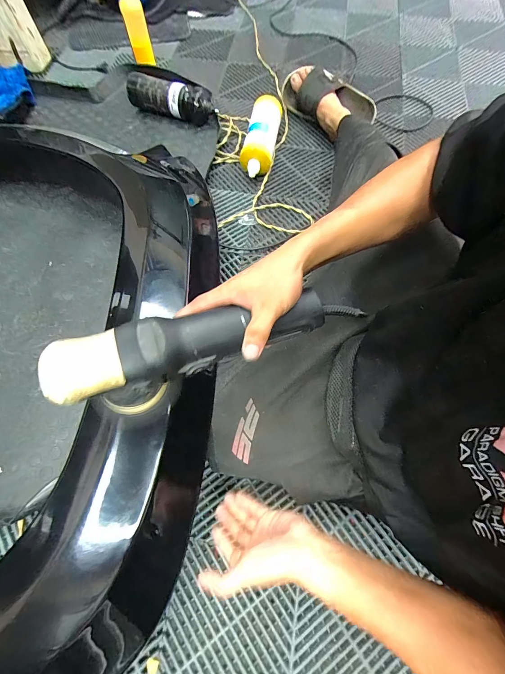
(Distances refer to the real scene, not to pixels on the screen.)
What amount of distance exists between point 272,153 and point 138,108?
42.0cm

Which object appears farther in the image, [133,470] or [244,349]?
[133,470]

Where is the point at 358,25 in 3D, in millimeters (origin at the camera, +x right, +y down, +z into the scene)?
(389, -1138, 1064)

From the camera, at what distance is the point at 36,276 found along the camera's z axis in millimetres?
679

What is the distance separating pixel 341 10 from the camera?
1106mm

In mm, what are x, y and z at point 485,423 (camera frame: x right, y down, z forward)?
(164, 61, 204)

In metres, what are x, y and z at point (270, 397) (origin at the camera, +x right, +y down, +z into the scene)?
(0.027, 0.093, 0.447)

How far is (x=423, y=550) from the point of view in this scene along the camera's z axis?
0.326 m

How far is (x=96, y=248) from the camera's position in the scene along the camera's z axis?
0.712 meters

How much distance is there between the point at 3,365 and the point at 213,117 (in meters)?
0.803

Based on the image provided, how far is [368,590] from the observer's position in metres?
0.279

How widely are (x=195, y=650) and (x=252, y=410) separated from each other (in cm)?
38.0

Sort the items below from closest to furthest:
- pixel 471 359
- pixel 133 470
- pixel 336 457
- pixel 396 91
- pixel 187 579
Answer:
pixel 471 359, pixel 133 470, pixel 336 457, pixel 187 579, pixel 396 91

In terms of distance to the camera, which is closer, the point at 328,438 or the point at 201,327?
the point at 201,327

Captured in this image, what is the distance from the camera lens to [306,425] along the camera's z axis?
1.452ft

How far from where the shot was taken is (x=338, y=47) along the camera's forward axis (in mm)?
989

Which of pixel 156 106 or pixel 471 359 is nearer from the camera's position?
pixel 471 359

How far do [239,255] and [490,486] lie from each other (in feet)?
2.035

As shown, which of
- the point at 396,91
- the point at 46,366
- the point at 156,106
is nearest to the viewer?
the point at 46,366

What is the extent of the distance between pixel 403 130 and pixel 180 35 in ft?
2.705

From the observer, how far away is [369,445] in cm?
35.2

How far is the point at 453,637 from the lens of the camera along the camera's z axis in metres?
0.243
